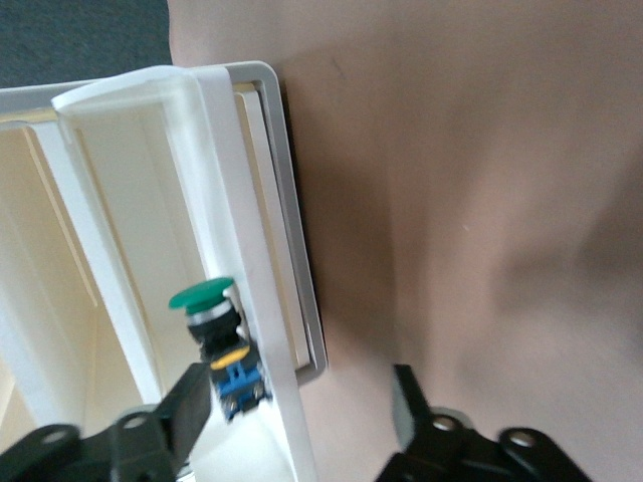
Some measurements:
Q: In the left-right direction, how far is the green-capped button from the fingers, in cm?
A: 6 cm to the left
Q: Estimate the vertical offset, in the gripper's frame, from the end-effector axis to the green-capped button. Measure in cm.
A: 3 cm up
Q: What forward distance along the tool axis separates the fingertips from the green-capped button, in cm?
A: 6 cm
